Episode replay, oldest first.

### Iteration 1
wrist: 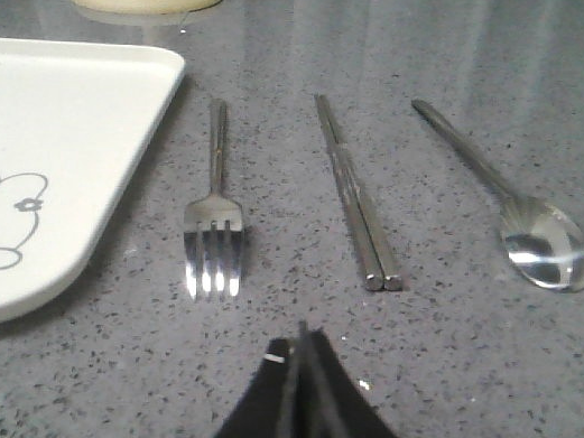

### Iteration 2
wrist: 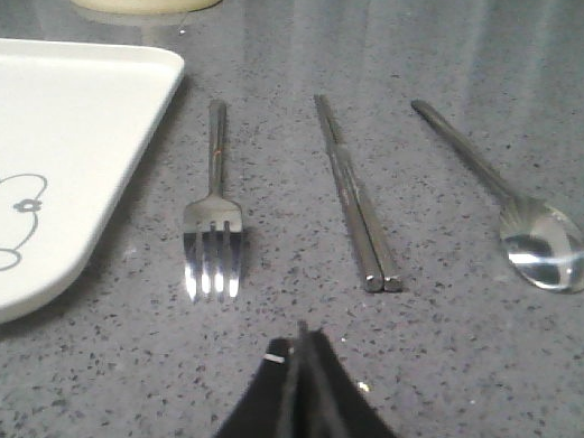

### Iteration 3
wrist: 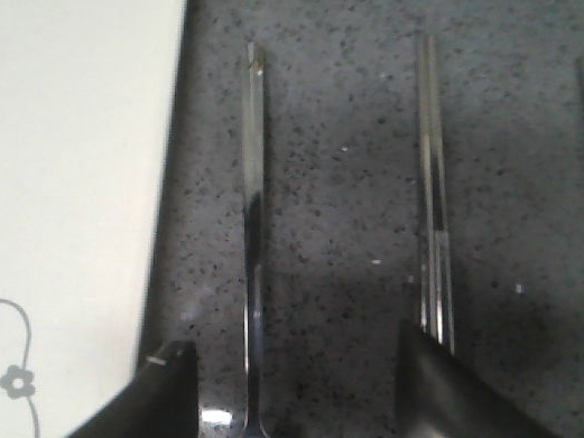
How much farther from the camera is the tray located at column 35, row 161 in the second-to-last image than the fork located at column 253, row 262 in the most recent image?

77 millimetres

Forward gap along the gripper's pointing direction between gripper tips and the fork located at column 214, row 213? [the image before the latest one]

116 millimetres

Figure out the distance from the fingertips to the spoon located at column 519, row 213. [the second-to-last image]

177 millimetres

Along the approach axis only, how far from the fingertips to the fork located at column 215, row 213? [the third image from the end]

117 millimetres

